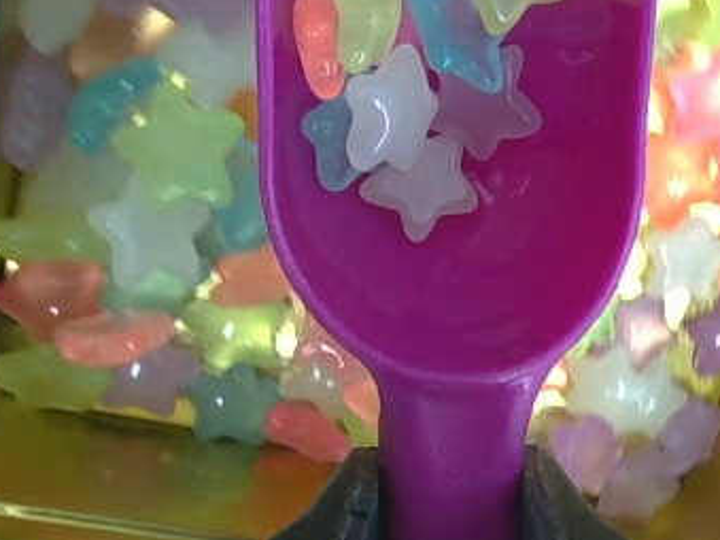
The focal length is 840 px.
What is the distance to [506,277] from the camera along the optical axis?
0.403 feet

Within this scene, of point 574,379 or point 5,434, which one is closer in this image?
point 5,434

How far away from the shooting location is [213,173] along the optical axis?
157mm

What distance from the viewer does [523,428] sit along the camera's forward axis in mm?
122

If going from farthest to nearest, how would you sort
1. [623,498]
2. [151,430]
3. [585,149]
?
[623,498], [151,430], [585,149]

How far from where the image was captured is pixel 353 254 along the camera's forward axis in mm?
124

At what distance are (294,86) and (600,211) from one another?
4.7 centimetres

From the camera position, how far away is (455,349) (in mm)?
119

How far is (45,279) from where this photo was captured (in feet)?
0.520

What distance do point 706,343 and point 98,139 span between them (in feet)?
0.452

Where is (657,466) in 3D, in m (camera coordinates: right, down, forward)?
(0.075, 0.049, 0.200)

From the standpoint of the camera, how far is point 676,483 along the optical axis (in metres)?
0.203

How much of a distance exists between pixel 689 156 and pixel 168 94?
104 mm

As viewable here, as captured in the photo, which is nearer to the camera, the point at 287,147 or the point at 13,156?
the point at 287,147

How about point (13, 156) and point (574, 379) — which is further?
point (574, 379)

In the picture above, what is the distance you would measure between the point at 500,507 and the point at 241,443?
76mm

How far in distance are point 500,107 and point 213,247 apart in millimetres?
65

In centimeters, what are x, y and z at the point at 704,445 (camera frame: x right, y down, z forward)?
(8.7, 4.4, 20.0)

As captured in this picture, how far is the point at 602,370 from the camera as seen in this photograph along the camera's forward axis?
0.619ft

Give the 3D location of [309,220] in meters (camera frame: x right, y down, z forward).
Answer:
(-0.007, -0.007, 0.124)

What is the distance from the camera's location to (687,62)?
0.550 ft

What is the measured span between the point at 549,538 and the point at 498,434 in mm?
26

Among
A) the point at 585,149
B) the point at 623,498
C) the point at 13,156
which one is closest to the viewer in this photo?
the point at 585,149
